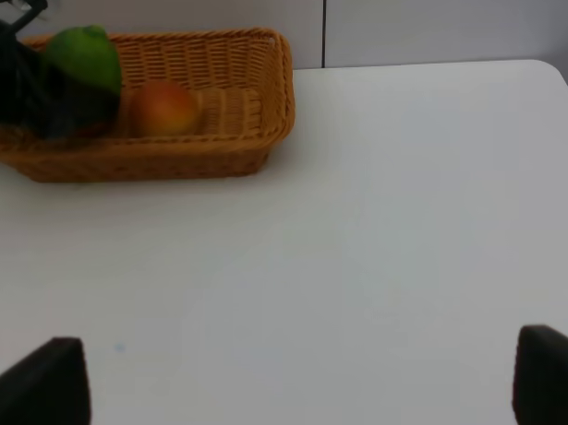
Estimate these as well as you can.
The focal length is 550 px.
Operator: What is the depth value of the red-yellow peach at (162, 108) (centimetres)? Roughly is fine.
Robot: 51 centimeters.
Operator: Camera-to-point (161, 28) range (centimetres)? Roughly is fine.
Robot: 60 centimeters.
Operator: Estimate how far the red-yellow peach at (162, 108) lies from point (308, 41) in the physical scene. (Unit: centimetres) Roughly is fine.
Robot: 20 centimeters.
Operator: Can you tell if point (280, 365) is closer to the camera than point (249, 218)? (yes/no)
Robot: Yes.
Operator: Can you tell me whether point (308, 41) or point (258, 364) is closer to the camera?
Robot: Point (258, 364).
